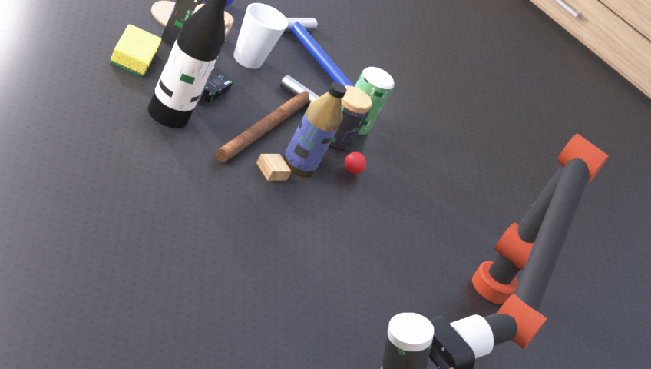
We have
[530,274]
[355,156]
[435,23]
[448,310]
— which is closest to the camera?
[530,274]

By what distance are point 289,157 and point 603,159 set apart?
0.55 m

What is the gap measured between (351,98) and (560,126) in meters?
0.69

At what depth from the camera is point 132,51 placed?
2420 mm

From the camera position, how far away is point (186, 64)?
2.27m

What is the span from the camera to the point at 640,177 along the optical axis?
2.95 m

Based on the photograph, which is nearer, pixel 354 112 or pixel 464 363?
pixel 464 363

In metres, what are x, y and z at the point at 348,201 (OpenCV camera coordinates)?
(0.042, 0.030, 2.404)

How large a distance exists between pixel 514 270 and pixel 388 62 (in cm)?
71.0

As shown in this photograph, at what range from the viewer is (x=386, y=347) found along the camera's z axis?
6.409 feet

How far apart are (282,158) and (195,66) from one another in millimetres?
237

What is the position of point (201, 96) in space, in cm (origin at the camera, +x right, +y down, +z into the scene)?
(-22.9, -16.2, 246.0)

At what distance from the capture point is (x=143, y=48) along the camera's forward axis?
2.44m

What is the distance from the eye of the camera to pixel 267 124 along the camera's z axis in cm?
243.9

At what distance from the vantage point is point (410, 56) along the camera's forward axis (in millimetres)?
2931

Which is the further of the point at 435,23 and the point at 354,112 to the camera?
the point at 435,23

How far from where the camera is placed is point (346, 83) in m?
2.67

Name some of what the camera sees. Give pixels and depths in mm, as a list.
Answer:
- ball (355,163): 2451 mm
- block (273,167): 2348 mm
